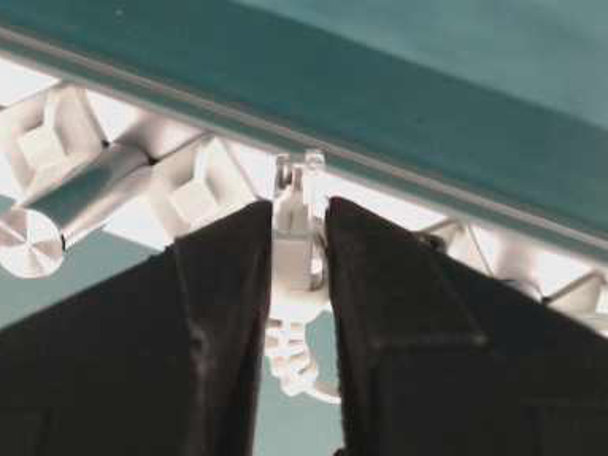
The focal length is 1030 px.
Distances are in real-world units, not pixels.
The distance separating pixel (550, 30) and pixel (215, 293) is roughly 14.3 cm.
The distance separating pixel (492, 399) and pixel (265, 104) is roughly 16.0 cm.
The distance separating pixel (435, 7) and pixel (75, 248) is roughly 10.3 cm.
